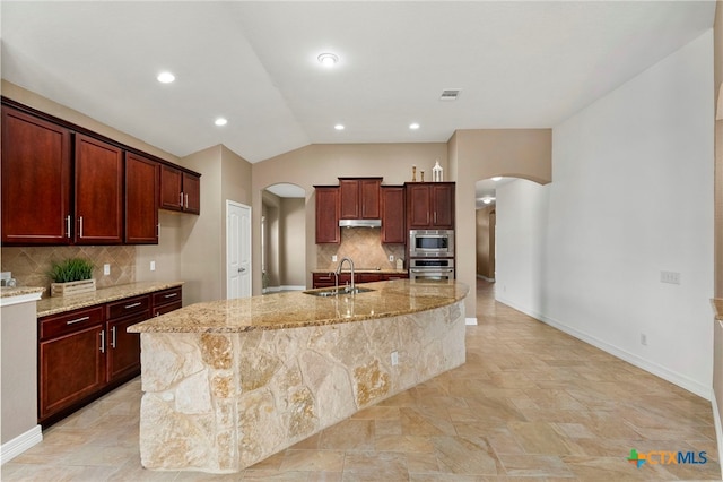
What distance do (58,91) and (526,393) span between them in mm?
4967

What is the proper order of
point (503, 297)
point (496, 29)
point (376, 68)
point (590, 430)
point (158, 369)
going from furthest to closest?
point (503, 297) → point (376, 68) → point (496, 29) → point (590, 430) → point (158, 369)

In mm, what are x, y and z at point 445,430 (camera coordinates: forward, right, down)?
(2494, 606, 1362)

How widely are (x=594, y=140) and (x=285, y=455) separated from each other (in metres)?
4.86

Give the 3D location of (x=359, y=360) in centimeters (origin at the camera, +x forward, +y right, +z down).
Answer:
(268, -1, 92)

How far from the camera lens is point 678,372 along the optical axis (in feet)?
10.7

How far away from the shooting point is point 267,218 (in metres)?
9.62

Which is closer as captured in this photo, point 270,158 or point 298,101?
point 298,101

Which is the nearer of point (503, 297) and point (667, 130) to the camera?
point (667, 130)

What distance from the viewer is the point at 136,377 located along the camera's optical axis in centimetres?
350

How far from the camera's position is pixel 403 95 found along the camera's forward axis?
427 centimetres

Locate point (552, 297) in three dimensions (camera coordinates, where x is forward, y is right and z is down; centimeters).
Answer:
(545, 301, 88)

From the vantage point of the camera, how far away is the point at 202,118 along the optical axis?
4.32 meters

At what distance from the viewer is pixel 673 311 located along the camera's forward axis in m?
3.30

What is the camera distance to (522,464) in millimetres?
2117

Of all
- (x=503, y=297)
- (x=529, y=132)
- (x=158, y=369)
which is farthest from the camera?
(x=503, y=297)

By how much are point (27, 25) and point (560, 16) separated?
13.2 feet

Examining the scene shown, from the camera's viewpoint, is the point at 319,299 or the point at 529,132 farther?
the point at 529,132

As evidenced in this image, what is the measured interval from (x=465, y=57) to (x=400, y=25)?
0.85 m

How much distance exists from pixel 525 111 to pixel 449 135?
1317 mm

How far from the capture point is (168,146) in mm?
4699

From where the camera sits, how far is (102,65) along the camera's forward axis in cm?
297

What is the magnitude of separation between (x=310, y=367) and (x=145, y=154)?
10.3ft
